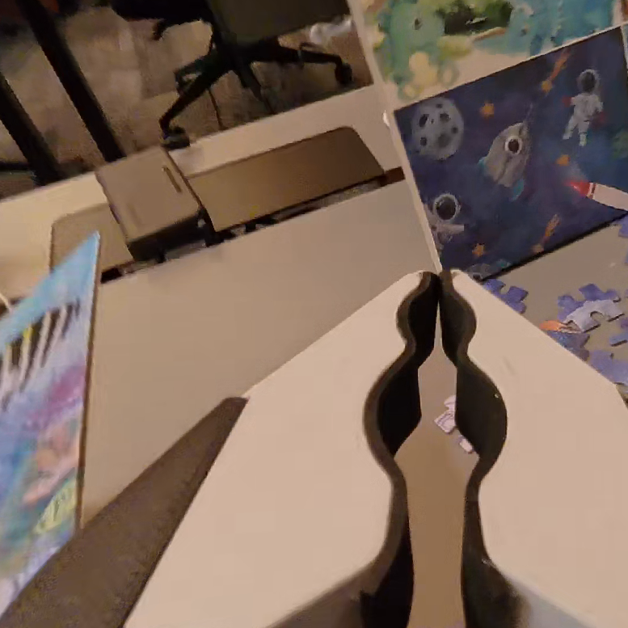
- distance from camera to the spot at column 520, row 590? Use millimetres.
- About 65 mm.
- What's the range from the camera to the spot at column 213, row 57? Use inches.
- About 90.3 in.
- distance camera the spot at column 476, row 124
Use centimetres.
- About 35.7 cm.
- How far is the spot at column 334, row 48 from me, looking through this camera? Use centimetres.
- About 268.3 cm.
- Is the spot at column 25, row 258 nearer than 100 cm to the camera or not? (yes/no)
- Yes.
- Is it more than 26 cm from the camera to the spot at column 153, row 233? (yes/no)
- Yes.
